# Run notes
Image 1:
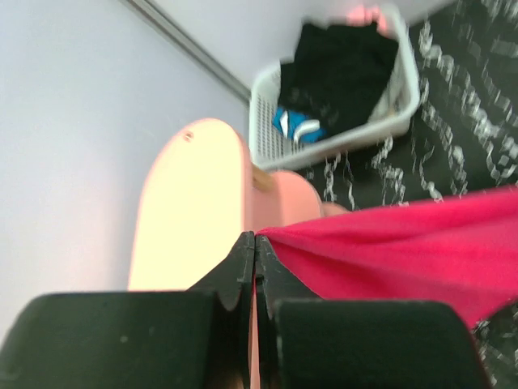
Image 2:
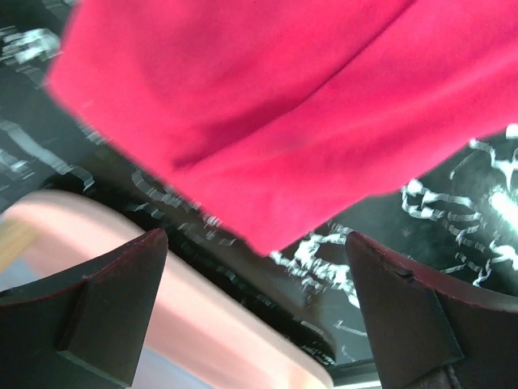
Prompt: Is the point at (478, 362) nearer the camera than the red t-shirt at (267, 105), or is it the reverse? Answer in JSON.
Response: {"answer": "point at (478, 362)"}

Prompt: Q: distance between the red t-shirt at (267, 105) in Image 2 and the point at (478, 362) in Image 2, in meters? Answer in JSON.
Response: {"answer_m": 0.140}

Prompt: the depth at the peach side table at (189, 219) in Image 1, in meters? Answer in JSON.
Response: {"answer_m": 0.337}

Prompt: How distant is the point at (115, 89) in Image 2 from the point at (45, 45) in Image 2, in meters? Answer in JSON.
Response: {"answer_m": 0.051}

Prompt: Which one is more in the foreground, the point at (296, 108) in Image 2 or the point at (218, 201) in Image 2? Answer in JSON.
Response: {"answer": "point at (296, 108) in Image 2"}

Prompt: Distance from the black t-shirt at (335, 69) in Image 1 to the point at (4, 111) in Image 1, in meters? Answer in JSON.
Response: {"answer_m": 0.533}

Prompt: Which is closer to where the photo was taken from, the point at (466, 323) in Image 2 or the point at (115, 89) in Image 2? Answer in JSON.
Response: {"answer": "point at (466, 323) in Image 2"}

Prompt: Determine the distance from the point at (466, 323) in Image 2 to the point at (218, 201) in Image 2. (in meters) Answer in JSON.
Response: {"answer_m": 0.164}

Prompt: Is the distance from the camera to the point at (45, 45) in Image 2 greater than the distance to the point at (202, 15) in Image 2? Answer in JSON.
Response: {"answer": true}

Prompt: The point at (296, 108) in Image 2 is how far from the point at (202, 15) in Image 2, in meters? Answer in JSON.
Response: {"answer_m": 0.064}

